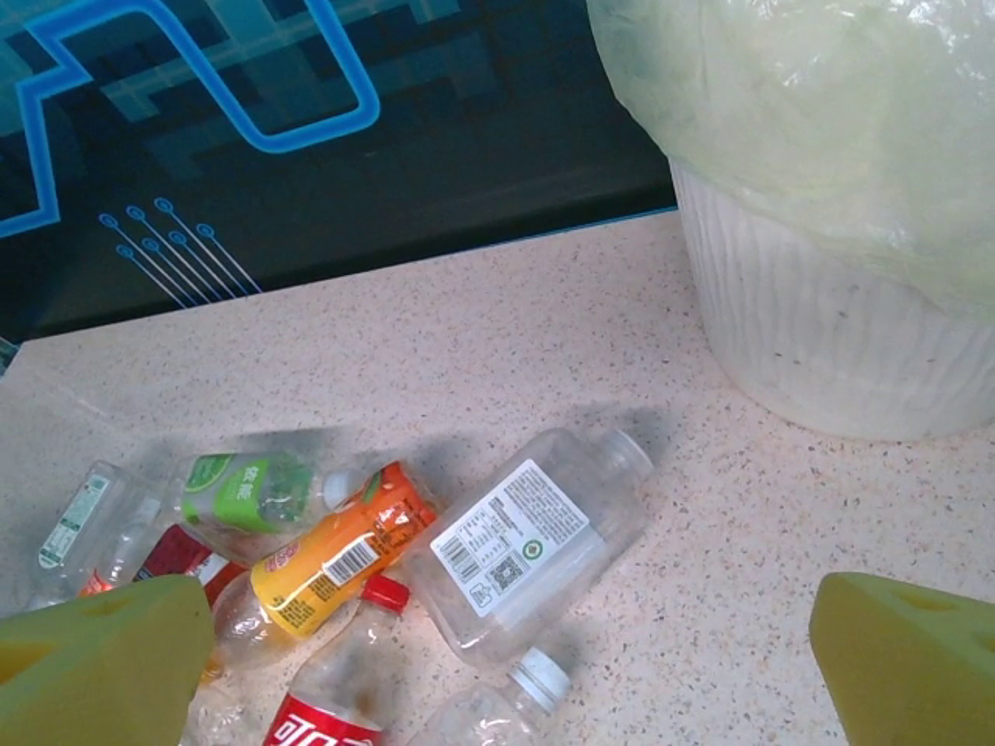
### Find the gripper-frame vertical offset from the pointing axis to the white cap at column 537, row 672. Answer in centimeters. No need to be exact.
Move the gripper 22 cm down.

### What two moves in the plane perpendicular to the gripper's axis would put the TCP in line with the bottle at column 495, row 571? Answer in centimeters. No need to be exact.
It's 1 cm left and 19 cm down.

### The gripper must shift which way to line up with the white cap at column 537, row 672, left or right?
Right, I think.

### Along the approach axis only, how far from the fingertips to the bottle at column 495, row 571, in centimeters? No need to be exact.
20 cm or so.

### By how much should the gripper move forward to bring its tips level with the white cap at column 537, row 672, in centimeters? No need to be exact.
It's 16 cm.

